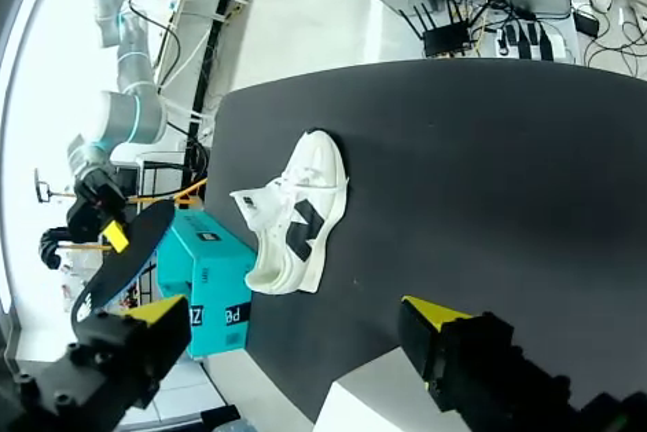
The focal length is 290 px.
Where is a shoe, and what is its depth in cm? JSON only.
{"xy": [291, 213], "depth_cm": 44.6}
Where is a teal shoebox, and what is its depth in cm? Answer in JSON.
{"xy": [203, 264], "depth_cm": 58.7}
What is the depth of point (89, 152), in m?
0.450
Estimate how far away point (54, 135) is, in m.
2.278
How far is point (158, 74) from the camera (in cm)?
239.8
